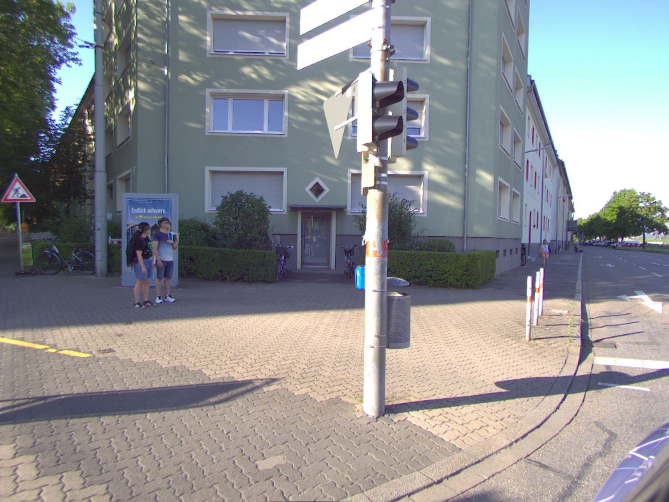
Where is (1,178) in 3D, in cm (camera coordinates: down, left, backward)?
(-311, 1477, -1755)

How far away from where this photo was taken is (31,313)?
6.95m

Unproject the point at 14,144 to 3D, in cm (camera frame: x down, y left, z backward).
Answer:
(-528, 1650, -2040)

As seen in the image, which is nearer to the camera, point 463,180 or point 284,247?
point 284,247

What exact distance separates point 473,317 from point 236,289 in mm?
5848

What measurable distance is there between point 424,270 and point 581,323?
203 inches

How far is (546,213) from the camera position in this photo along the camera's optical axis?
141 feet

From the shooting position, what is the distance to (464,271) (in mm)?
13066

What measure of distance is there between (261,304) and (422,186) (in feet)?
33.6

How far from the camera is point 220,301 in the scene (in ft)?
28.9

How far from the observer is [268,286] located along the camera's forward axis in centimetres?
1147

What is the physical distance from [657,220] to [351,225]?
87462mm

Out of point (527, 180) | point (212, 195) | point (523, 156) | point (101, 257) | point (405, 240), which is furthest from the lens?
point (527, 180)

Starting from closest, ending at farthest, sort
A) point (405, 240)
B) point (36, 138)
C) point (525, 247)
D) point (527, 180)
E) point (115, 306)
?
1. point (115, 306)
2. point (405, 240)
3. point (36, 138)
4. point (525, 247)
5. point (527, 180)

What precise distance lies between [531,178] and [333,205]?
20.7 m

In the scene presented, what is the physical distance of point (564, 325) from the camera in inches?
310

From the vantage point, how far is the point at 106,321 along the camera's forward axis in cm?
661

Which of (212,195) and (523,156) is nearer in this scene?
(212,195)

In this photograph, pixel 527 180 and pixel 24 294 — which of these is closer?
pixel 24 294

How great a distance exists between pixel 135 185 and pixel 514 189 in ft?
57.4

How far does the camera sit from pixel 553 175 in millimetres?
48086

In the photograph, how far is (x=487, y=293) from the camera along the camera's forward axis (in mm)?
12198

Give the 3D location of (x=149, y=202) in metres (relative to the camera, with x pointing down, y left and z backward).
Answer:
(-1.19, 4.73, -10.34)
